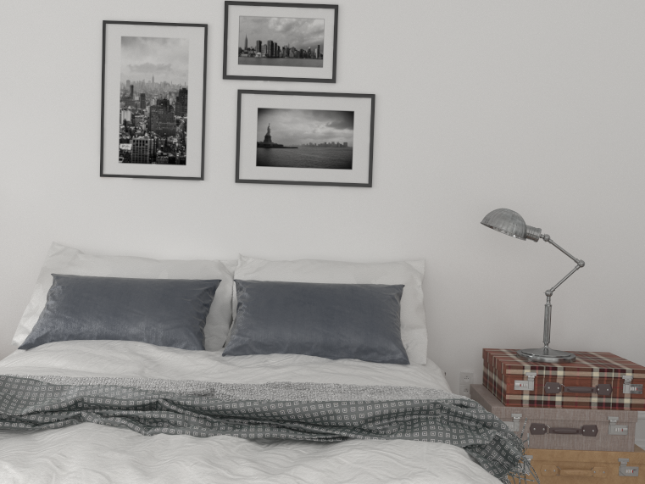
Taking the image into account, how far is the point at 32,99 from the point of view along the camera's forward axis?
4.00 meters

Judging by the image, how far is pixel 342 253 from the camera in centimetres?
399

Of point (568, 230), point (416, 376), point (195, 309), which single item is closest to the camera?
point (416, 376)

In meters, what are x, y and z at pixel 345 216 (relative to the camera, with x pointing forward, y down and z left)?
(3.99, -0.13, -0.12)

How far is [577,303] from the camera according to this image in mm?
3984

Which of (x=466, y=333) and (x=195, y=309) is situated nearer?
(x=195, y=309)

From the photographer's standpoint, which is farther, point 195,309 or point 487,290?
point 487,290

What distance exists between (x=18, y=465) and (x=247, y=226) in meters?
2.30

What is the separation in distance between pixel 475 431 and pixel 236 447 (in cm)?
67

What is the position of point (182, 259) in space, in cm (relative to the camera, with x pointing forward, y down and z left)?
(400, 10, 74)

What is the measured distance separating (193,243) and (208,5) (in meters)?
1.25

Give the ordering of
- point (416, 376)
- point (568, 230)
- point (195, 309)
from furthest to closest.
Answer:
1. point (568, 230)
2. point (195, 309)
3. point (416, 376)

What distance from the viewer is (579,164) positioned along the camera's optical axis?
398 centimetres

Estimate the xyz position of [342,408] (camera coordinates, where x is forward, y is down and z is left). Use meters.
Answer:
(2.09, 0.47, -0.06)

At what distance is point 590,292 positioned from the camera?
3981 mm

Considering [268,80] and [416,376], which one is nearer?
[416,376]

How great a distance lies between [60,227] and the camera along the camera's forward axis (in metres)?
4.00

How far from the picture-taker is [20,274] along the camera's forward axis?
4.00 m

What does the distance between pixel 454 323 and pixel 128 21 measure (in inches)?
91.8

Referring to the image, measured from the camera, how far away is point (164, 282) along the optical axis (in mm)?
3531

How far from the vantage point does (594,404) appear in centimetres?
328

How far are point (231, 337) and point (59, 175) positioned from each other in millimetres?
1420

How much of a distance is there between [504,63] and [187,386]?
2510 millimetres
